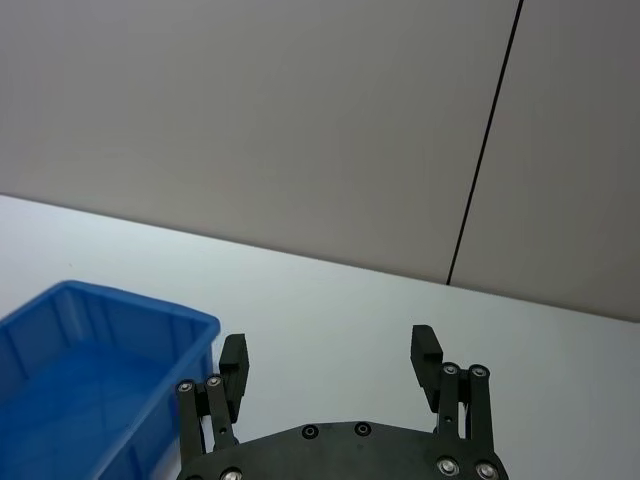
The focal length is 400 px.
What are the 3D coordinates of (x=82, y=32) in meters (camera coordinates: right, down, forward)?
(-0.327, -0.289, 0.541)

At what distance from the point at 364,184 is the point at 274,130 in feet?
0.469

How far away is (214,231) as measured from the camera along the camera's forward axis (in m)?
0.636

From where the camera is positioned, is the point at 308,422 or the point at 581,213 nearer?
the point at 308,422

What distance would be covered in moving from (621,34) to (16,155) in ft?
2.845

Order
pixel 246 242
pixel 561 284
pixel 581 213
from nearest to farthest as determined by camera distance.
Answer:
pixel 581 213, pixel 561 284, pixel 246 242

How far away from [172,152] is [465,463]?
0.588 m

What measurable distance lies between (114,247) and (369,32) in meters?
0.460

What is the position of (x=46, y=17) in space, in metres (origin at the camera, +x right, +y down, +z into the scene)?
(-0.377, -0.310, 0.542)

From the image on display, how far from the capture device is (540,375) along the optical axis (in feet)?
1.399

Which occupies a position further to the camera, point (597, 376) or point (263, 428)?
point (597, 376)

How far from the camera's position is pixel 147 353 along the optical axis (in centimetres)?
39.9

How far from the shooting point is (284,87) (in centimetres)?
50.6

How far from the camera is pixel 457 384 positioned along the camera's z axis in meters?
0.138

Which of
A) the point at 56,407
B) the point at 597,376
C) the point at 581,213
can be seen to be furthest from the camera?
the point at 581,213

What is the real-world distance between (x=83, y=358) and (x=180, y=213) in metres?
0.292

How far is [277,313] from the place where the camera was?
48.4 centimetres

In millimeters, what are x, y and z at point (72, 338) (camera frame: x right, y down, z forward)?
(-258, 103, 409)

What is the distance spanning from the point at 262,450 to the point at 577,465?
372 millimetres

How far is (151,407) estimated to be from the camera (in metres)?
0.278

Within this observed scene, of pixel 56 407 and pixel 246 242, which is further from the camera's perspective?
pixel 246 242

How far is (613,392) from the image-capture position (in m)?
0.414

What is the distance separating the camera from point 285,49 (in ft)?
1.592
